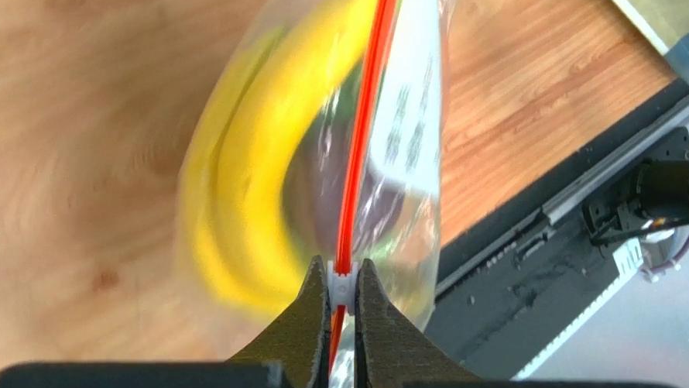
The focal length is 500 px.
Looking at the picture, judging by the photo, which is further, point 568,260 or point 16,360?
point 568,260

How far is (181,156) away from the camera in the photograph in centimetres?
32.5

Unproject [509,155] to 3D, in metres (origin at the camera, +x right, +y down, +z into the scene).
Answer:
(0.154, -0.036, 0.466)

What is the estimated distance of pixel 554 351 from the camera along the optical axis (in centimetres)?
50.2

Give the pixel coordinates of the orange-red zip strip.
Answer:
(368, 96)

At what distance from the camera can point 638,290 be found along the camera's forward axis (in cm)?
57.0

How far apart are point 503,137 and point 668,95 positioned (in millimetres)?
283

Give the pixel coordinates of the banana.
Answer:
[253, 188]

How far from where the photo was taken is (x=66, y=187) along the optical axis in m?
0.294

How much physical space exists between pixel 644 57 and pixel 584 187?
0.578 ft

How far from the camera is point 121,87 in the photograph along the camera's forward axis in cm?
30.6

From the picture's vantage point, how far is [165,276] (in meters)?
0.323

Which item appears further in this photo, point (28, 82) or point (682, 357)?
point (682, 357)

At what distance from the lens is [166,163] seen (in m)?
0.321

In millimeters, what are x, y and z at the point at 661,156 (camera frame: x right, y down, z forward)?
(362, -43, 568)

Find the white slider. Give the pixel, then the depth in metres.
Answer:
[343,283], 0.125 metres

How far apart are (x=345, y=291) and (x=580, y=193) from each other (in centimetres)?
46.2

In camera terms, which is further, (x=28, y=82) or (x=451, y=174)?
(x=451, y=174)

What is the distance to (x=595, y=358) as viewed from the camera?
0.537m

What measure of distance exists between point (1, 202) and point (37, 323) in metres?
0.072
